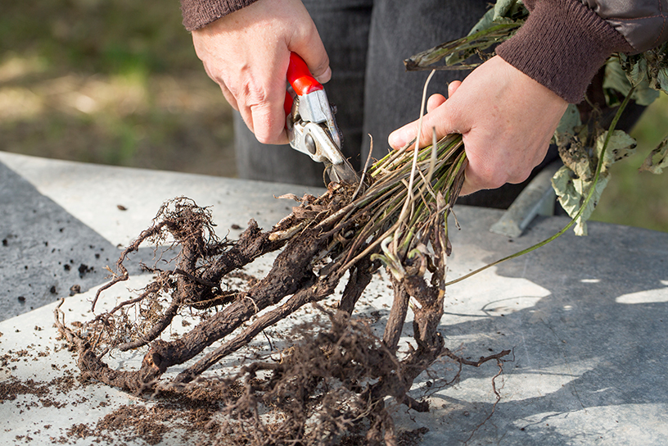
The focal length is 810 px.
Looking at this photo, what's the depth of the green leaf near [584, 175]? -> Approx. 28.8 inches.
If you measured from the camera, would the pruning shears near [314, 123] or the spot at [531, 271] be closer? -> The pruning shears near [314, 123].
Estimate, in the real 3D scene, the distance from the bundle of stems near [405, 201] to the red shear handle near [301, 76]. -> Approx. 5.4 inches.
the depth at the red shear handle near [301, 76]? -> Approx. 25.3 inches.
